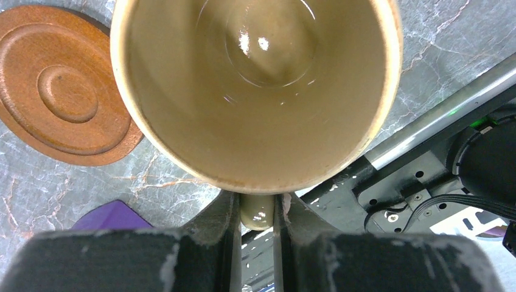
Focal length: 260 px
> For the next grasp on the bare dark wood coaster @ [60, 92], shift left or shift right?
left
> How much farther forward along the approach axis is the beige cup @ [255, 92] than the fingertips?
about 4.2 centimetres
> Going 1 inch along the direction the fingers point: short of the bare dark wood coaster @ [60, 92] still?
yes
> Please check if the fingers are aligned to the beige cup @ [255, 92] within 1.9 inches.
yes
